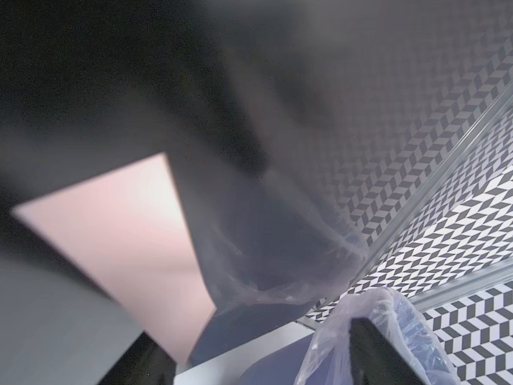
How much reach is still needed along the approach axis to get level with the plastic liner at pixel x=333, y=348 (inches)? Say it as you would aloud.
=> Five inches.
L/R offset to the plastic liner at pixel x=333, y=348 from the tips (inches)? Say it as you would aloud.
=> Right: four inches.
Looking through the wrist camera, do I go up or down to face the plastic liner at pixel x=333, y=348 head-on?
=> Down.
